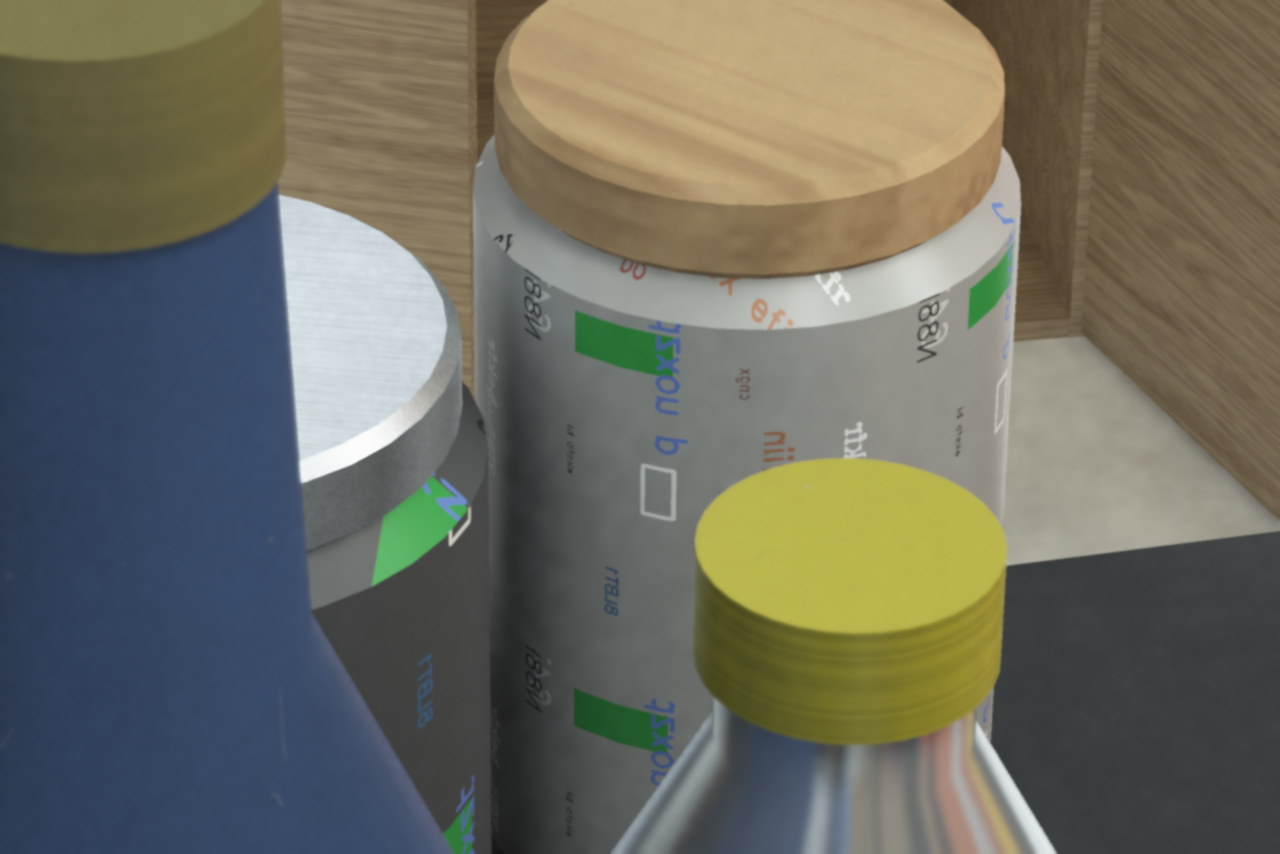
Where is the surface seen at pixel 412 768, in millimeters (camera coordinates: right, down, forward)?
(-32, 47, 728)

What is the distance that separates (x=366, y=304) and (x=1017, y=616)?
0.176 metres

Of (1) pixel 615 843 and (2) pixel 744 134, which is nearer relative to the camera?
(2) pixel 744 134

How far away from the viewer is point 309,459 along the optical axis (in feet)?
2.280

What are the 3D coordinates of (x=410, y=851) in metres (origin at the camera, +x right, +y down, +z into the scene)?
(-0.020, 0.037, 0.453)

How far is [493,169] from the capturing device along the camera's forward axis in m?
0.753

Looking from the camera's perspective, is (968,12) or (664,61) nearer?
(664,61)

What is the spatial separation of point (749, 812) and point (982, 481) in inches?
10.10

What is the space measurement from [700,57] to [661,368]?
4.8cm

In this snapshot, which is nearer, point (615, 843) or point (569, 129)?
point (569, 129)

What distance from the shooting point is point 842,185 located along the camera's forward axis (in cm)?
71.8

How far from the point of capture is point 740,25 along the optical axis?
754 millimetres

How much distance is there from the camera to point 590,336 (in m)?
0.731

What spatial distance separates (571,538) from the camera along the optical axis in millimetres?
752

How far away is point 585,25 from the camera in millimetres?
754

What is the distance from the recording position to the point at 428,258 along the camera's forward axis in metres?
2.424

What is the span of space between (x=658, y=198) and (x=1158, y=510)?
1.828 metres
